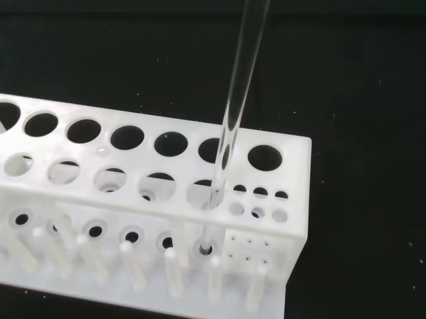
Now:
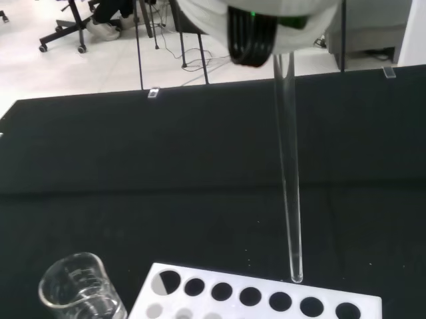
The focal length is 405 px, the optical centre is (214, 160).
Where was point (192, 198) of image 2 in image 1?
[66, 26]
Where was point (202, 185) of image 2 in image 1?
[83, 11]
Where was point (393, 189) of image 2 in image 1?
[329, 28]
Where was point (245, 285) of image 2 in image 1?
[122, 122]
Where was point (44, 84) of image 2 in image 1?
out of view
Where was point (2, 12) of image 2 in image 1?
out of view
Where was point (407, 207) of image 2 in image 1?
[344, 49]
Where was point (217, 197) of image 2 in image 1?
[104, 26]
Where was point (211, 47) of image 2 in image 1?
out of view
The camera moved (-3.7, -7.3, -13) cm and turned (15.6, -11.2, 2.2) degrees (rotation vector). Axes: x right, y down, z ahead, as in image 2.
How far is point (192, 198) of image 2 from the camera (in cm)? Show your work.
Match in image 1: (66, 26)
Lens distortion: small
With the camera's turn undone = (66, 26) rotated by (-15.6, 11.2, -2.2) degrees = (153, 148)
Parallax in y = 148 - 198 = -50 px
Pixels from centre = 148 - 160 = -12 px
Depth = (focal length × move down - pixels from centre × move ahead) / parallax = (405 × (-7.3) - (-12) × (-13)) / (-50) = (-2956.5 - 156) / (-50) = -3112.5 / (-50) = 62.2 cm
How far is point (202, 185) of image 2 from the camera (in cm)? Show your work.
Match in image 1: (83, 11)
Lens distortion: small
With the camera's turn undone = (83, 11) rotated by (-15.6, 11.2, -2.2) degrees = (168, 134)
Parallax in y = 134 - 185 = -51 px
Pixels from centre = 134 - 160 = -26 px
Depth = (focal length × move down - pixels from centre × move ahead) / parallax = (405 × (-7.3) - (-26) × (-13)) / (-51) = (-2956.5 - 338) / (-51) = -3294.5 / (-51) = 64.6 cm
